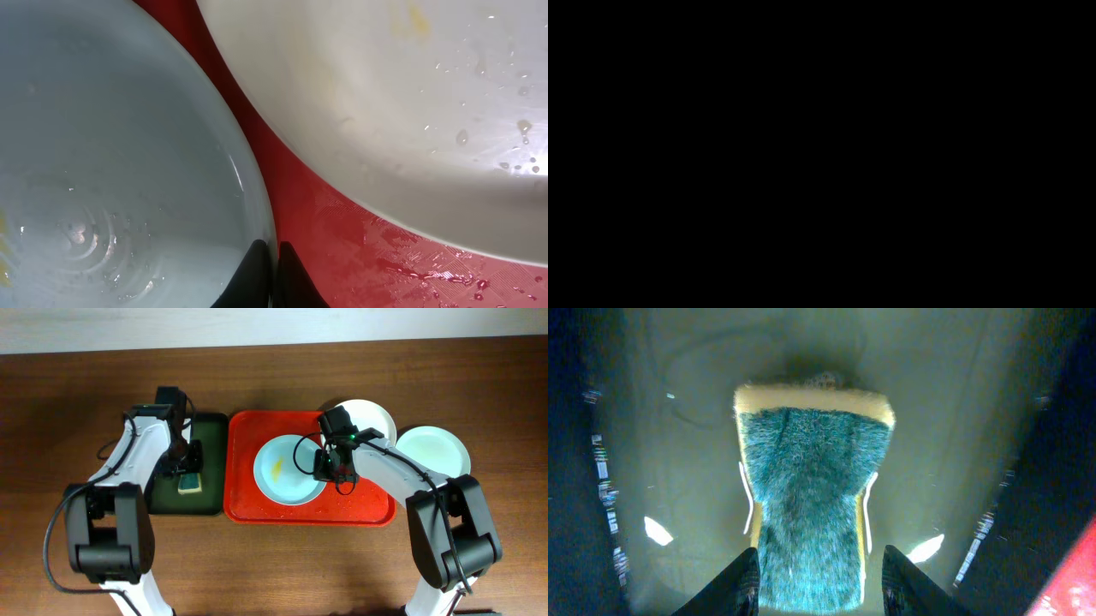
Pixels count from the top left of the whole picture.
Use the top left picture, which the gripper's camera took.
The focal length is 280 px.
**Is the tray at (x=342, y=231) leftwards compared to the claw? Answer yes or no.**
no

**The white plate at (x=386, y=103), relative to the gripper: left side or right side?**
right

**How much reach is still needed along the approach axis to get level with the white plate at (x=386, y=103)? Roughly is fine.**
1 centimetre

